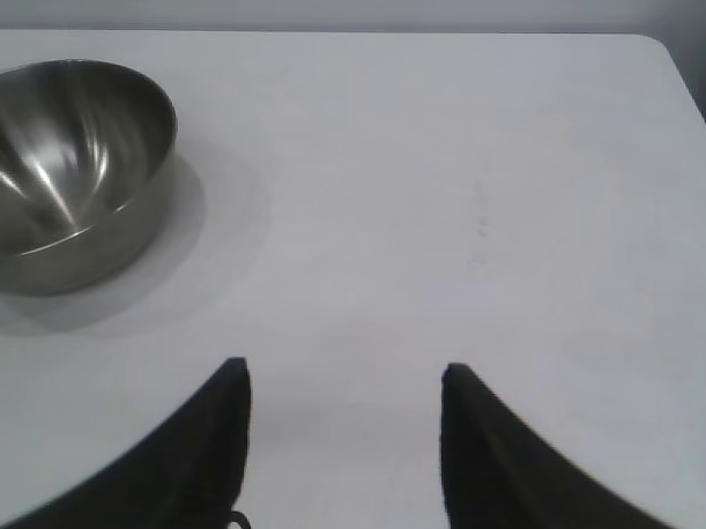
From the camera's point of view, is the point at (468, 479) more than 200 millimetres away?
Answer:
no
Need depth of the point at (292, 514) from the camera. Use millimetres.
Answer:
Depth: 331 millimetres.
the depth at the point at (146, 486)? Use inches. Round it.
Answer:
The point at (146, 486) sits about 3 inches away.
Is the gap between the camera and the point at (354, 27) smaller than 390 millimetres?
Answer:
no
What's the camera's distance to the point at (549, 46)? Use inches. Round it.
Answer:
Somewhere near 25 inches.
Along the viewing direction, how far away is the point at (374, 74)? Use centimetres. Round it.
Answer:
Approximately 61 centimetres.
